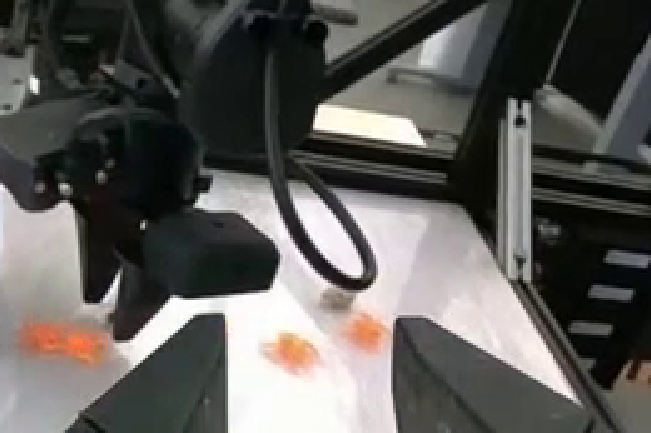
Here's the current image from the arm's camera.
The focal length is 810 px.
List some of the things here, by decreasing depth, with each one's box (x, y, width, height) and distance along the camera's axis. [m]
- orange spiky toy: [346, 313, 42, 40], 0.531 m
- orange spiky toy: [263, 333, 57, 42], 0.496 m

